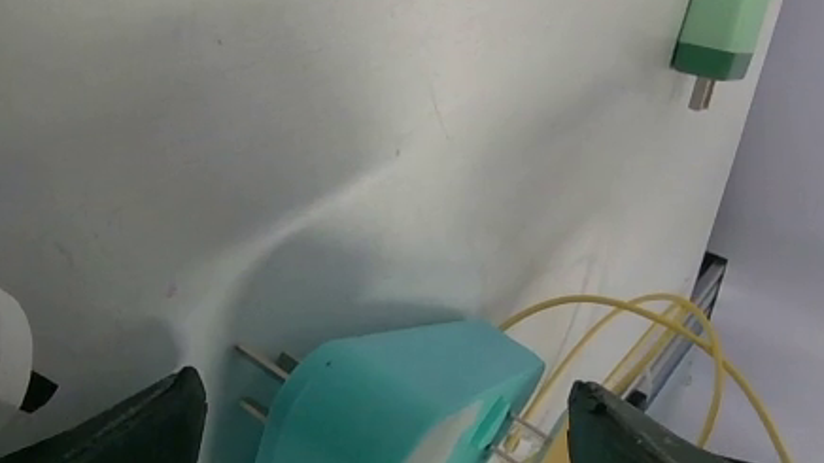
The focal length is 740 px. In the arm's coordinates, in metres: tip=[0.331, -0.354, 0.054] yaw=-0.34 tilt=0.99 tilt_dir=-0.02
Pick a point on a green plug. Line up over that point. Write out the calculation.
Green plug: pixel (728, 6)
Spot straight below the gripper: (352, 377)
Gap right in the picture ≈ 0.270 m
Gap up in the picture ≈ 0.021 m
Picture right, in the arm's axes = (cos(yaw), sin(yaw)) = (cos(-0.34), sin(-0.34)) = (0.943, -0.333)
Picture up, in the arm's axes = (-sin(yaw), cos(yaw)) = (0.333, 0.943)
Move = gap right × picture right + gap up × picture up = 0.270 × (0.943, -0.333) + 0.021 × (0.333, 0.943) = (0.262, -0.070) m
Target = tip + move = (0.331, -0.354) + (0.262, -0.070) = (0.593, -0.424) m
Length of the move = √(0.262² + (-0.070)²) = 0.271 m
Lined up already (within 0.02 m)? 0.271 ≥ 0.02, so no
